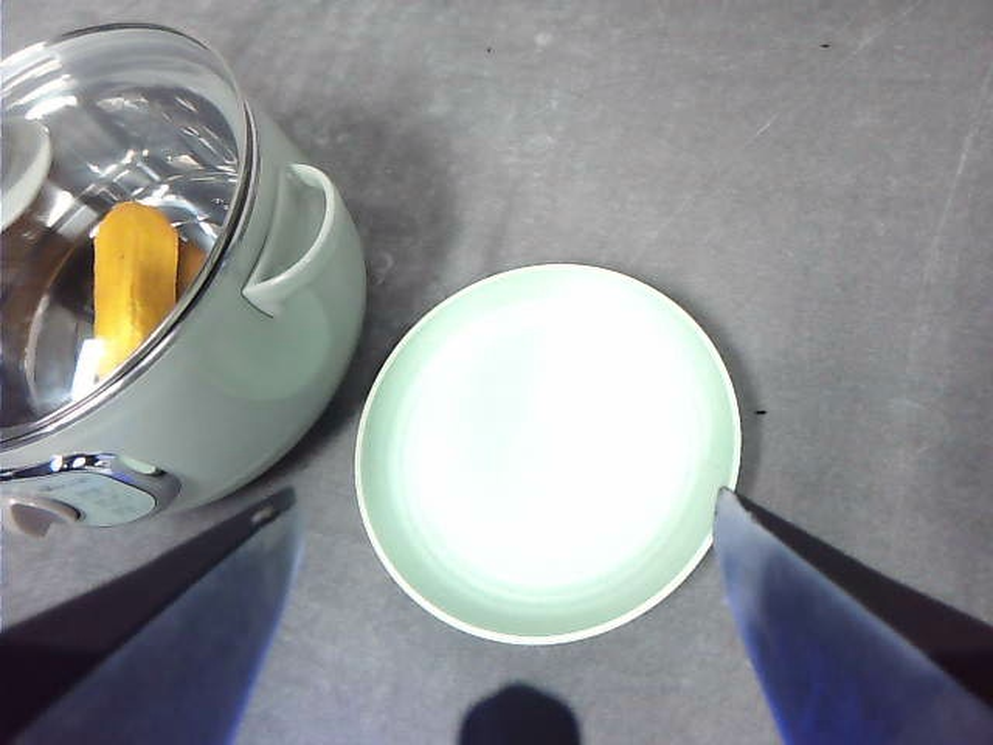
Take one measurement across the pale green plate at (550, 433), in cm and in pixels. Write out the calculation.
Real span ≈ 20.0 cm
Edges: (473, 632), (619, 274)
Apparent span = sqrt((619 - 473)^2 + (632 - 274)^2) = 387 px
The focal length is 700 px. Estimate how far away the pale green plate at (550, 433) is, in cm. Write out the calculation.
Distance = focal length * real span / apparent span = 700 * 20.0 / 387 = 36.2 cm
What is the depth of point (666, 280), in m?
0.404
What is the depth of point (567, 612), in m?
0.333
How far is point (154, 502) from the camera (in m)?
0.350
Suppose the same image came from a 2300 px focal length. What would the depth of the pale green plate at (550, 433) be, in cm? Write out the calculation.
Distance = focal length * real span / apparent span = 2300 * 20.0 / 387 = 118.9 cm
